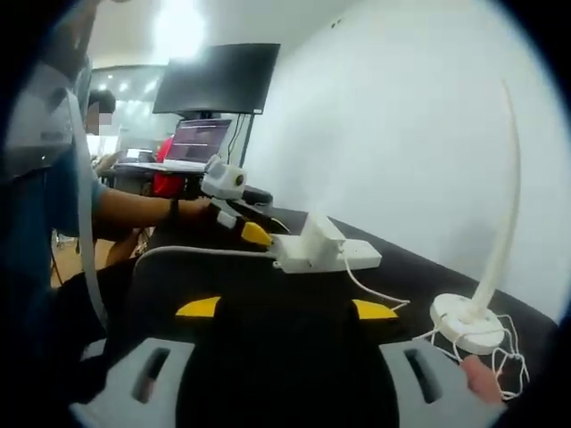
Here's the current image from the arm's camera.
[request] distance from camera to the spot at pixel (x=295, y=227) in cm?
[reply] 52.1
[request] From the camera's point of view, is the spot at pixel (x=218, y=197) more than 50 cm away? Reply YES or NO.
[reply] NO.
[request] Give an estimate of the distance between the spot at pixel (x=212, y=90) and the spot at pixel (x=218, y=197). Give it in cm.
[reply] 62.4
[request] What's the z-distance of the spot at pixel (x=212, y=90) from the camera in cm?
[reply] 63.1
[request] what's the real distance the spot at pixel (x=433, y=285) to the spot at pixel (x=146, y=218)
Give it in cm.
[reply] 56.6
[request] The spot at pixel (x=295, y=227) to the spot at pixel (x=266, y=161), how far in cm?
[reply] 135.7
[request] does the spot at pixel (x=266, y=161) exceed 99 cm in distance from the camera
Reply YES or NO.
[reply] YES.
[request] quick q: the spot at pixel (x=146, y=218) under 50 cm from the cam? Reply YES or NO.
[reply] YES.
